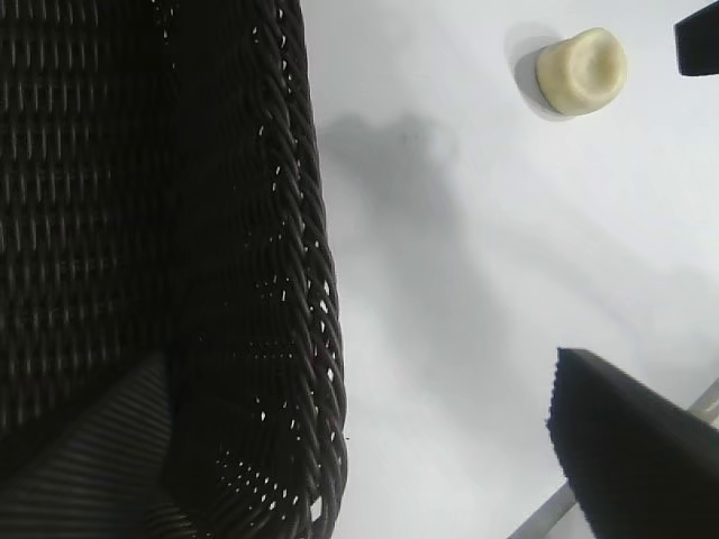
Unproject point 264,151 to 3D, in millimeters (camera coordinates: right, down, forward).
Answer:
(-40, -41, 228)

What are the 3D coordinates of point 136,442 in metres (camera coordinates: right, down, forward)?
(-0.039, 0.032, 0.099)

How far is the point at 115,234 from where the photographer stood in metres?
0.284

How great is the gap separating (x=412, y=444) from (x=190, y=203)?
7.62 inches

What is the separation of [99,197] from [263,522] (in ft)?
0.565

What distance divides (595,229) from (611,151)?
0.069m

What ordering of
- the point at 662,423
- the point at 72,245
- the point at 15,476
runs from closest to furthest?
the point at 15,476, the point at 662,423, the point at 72,245

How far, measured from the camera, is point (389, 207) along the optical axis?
0.375 m

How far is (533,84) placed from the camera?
44.3cm

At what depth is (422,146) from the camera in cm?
39.4

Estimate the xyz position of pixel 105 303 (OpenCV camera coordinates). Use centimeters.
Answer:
(-12.3, 2.3, 27.5)

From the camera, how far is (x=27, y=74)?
28.3 cm

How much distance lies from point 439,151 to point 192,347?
0.695ft

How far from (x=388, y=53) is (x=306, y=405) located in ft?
0.868

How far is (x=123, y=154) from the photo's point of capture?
29.4cm

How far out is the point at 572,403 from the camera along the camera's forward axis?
0.388ft

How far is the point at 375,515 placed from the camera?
13.24 inches

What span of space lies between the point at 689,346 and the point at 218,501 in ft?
1.341

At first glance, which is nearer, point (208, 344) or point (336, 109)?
point (208, 344)

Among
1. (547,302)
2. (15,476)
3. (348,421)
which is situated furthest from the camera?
(547,302)

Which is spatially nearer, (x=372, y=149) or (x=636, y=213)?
(x=372, y=149)

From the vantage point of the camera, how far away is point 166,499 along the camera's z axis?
0.248m

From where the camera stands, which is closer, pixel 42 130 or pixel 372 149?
pixel 42 130
